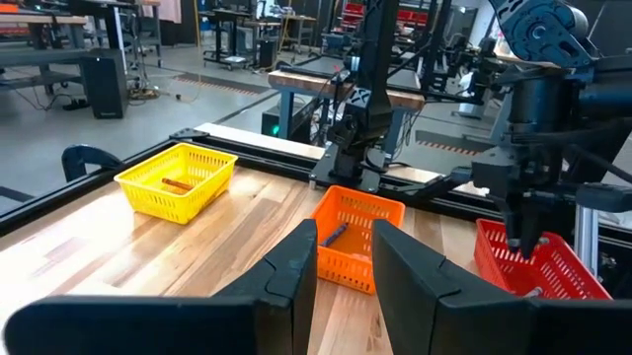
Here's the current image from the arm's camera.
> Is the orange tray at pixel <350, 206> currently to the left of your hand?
No.
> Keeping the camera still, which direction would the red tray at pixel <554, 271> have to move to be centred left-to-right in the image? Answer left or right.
Left.
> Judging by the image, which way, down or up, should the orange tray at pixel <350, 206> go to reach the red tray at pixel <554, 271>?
Down.
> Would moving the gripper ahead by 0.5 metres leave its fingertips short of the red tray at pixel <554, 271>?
No.
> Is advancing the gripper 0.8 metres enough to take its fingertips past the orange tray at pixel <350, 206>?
Yes.
